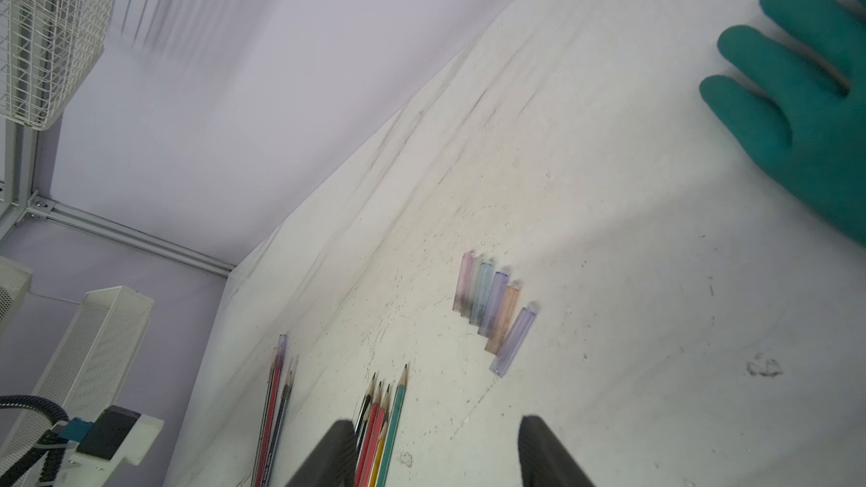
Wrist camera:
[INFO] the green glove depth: 15 cm.
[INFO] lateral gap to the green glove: Right 16 cm.
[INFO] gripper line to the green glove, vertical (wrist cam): Up 6 cm.
